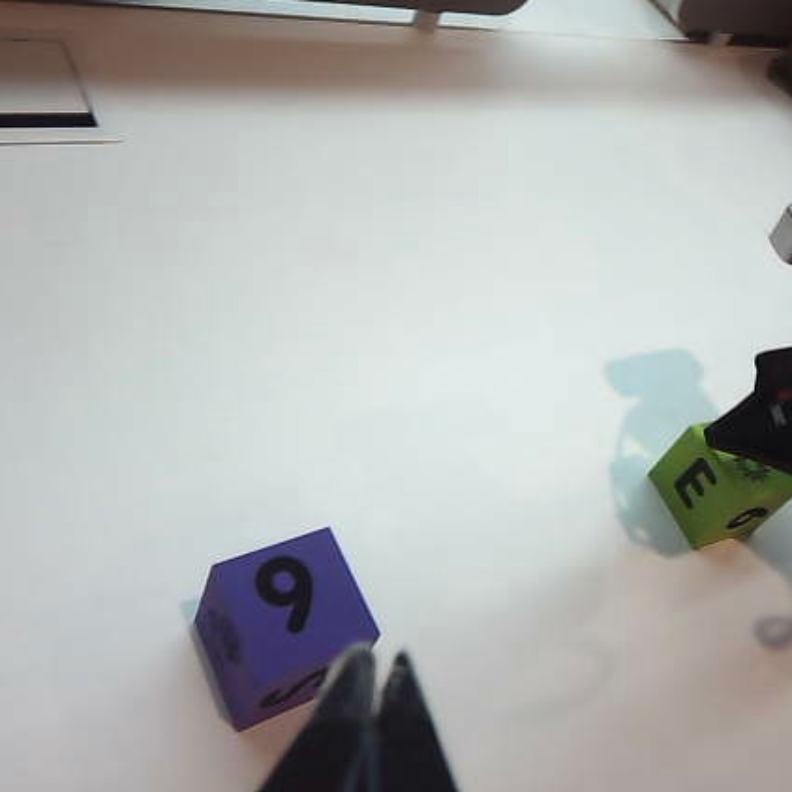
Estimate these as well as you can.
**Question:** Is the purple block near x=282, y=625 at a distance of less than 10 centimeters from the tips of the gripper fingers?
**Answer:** No

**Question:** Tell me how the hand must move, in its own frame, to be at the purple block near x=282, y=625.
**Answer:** 6.1 centimeters left, then 17.0 centimeters down, then 16.5 centimeters forward

